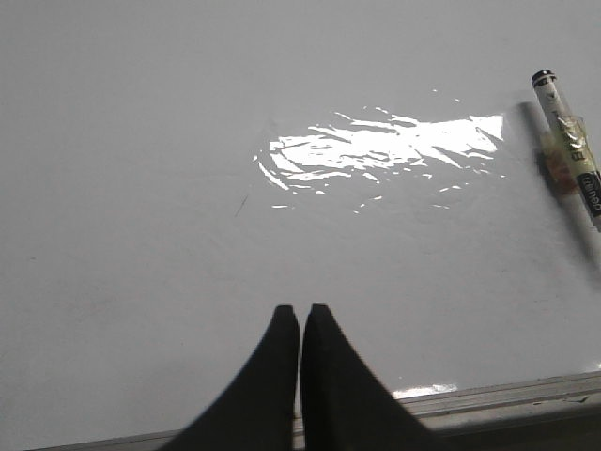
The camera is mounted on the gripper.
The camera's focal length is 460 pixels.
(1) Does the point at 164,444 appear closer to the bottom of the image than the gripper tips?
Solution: Yes.
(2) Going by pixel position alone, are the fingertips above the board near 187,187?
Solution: No.
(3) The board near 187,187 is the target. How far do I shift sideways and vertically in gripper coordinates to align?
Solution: Left 70 mm, down 20 mm.
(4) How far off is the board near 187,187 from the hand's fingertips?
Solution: About 199 mm.
